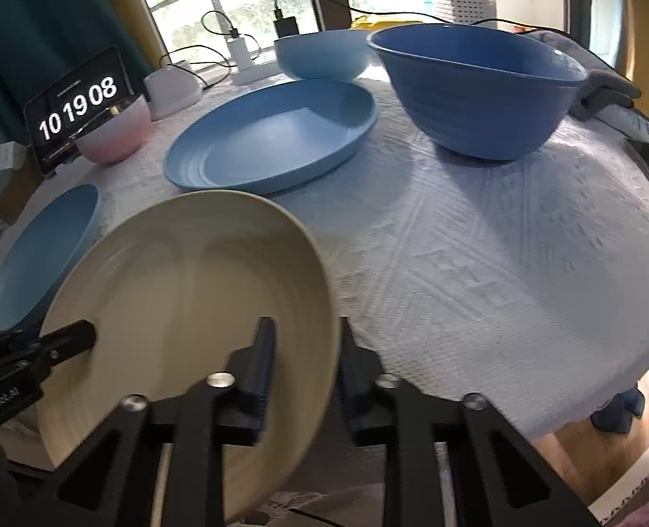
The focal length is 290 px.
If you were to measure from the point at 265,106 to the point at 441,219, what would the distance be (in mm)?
235

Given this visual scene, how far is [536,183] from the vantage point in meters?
0.16

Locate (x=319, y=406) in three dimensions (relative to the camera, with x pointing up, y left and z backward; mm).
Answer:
(-48, 1, -89)

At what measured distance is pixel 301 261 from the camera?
135 millimetres

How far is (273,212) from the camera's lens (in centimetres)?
15.0

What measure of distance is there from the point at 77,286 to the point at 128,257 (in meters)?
0.05

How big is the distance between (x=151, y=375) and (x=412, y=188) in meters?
0.19

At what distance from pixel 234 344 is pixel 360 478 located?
0.09 m

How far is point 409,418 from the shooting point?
65 mm

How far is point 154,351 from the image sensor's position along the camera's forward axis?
136 millimetres

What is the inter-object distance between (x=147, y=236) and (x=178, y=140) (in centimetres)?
12.5

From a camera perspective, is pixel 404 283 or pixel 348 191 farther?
pixel 348 191

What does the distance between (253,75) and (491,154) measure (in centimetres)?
39.9

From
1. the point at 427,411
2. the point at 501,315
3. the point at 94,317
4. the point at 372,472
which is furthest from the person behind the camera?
the point at 94,317

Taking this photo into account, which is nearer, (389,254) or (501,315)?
(501,315)

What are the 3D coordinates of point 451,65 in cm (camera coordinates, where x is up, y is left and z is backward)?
(9.3, -6.3, -10.6)

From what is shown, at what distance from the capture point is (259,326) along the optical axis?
4.33 inches

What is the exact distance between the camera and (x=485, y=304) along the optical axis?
0.12 metres

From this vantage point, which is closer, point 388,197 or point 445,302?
point 445,302

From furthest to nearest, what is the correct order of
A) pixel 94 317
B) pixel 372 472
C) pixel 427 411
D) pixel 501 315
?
pixel 94 317 > pixel 501 315 > pixel 372 472 > pixel 427 411

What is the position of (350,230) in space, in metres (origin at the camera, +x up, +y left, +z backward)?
(0.019, -0.015, -0.167)

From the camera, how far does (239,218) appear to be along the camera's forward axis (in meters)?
0.16

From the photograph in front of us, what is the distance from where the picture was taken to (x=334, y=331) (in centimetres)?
10.3
